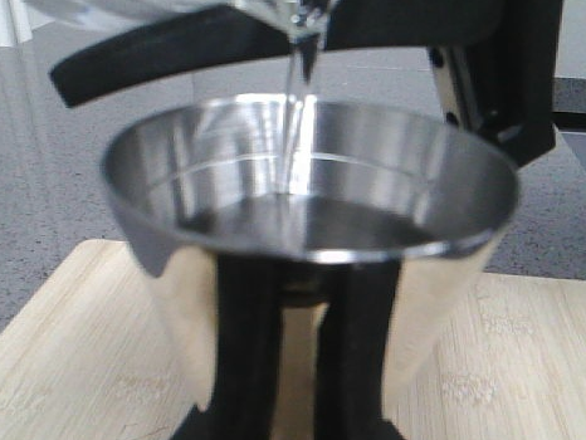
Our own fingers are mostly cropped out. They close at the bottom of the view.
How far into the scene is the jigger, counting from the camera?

Close to 2.2 inches.

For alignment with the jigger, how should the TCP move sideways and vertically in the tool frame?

0.1 inches to the right and 1.9 inches up.

